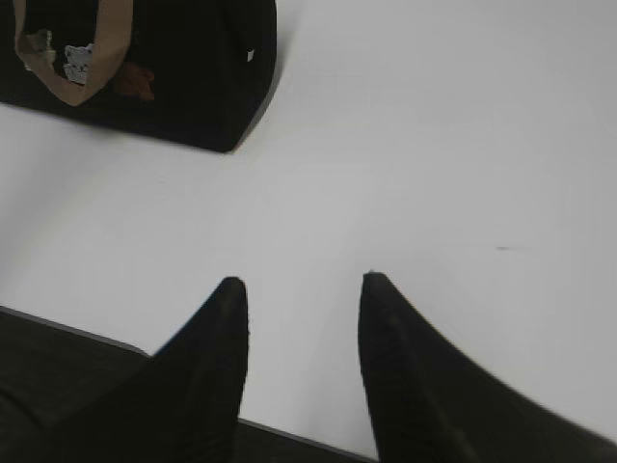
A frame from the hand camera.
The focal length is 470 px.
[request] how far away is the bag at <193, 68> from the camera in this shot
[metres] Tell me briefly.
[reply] Approximately 0.381 m.
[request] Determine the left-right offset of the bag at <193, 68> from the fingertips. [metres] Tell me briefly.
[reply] For the bag at <193, 68>: 0.085 m left.
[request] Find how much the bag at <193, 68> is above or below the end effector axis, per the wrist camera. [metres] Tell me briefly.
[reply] Approximately 0.022 m up.
